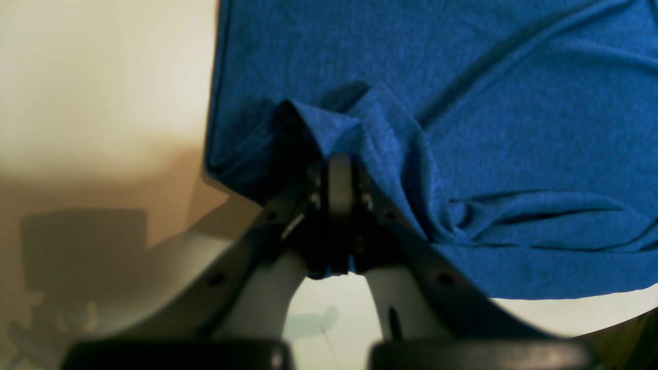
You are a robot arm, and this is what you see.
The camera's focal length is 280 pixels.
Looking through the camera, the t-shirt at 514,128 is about 19.5 cm away.
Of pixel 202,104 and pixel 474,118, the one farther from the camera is pixel 474,118.
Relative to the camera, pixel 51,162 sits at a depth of 13.2 cm.
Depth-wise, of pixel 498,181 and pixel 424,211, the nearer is pixel 424,211.
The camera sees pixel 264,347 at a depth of 3.9 cm.
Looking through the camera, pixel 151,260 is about 14.6 cm away.
